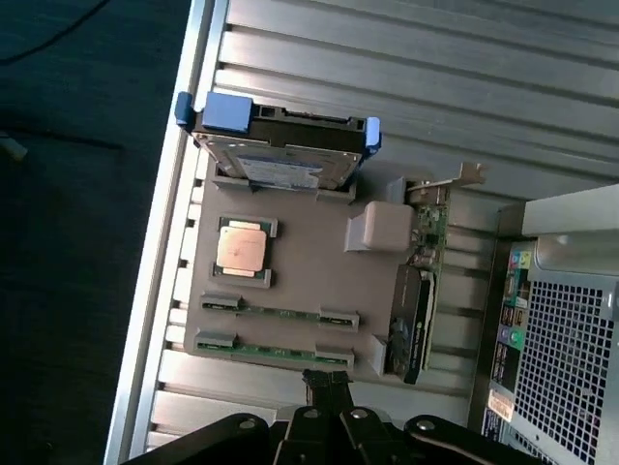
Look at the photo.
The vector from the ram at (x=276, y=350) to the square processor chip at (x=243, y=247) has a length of 10.0 cm.
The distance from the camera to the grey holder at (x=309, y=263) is 36.7 cm.
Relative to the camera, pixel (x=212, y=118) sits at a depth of 21.5 cm.
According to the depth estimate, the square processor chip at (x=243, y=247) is 35.1 cm from the camera.
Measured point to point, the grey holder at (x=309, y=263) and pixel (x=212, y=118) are 18.6 cm apart.
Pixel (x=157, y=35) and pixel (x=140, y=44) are 6.2 cm apart.
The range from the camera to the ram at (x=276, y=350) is 35.3 cm.
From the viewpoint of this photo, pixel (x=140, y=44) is 125.5 cm away.
